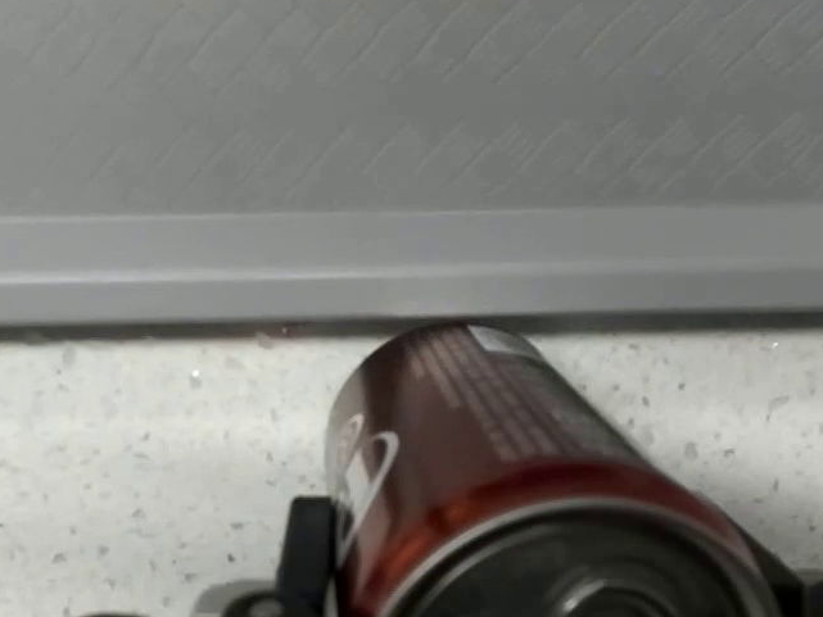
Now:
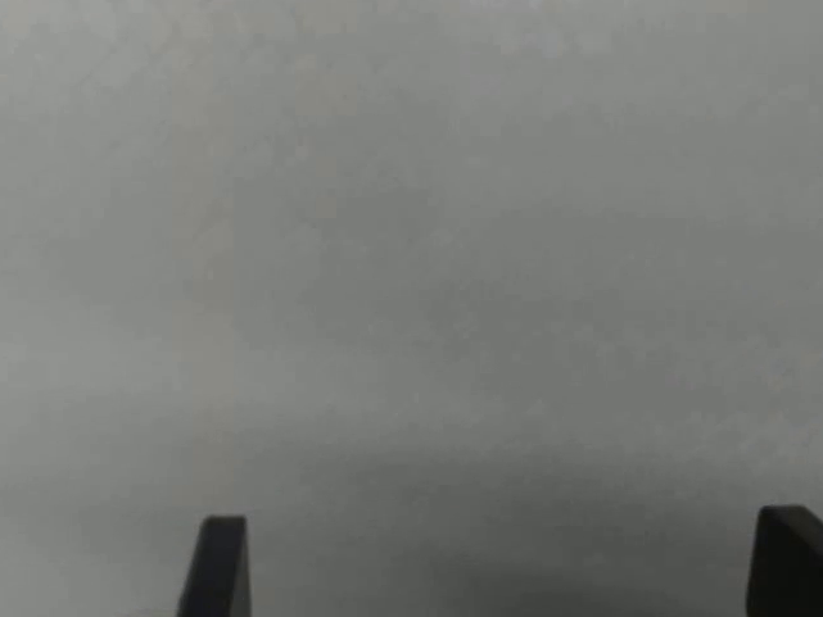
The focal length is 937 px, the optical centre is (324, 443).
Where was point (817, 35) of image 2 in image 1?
out of view
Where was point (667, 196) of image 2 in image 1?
out of view
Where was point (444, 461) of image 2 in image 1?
out of view
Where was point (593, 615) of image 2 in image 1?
[698, 97]
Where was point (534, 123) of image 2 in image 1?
out of view
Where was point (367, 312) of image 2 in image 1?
out of view
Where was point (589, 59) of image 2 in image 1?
out of view
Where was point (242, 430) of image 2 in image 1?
out of view
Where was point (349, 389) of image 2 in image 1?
out of view
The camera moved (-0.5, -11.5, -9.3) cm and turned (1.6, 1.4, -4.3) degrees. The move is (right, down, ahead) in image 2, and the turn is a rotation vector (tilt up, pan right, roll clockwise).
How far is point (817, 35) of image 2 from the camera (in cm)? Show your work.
In image 1: out of view, so can't triangulate
Depth ≈ 24.4 cm
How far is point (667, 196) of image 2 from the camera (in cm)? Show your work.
In image 1: out of view, so can't triangulate
Depth ≈ 25.6 cm
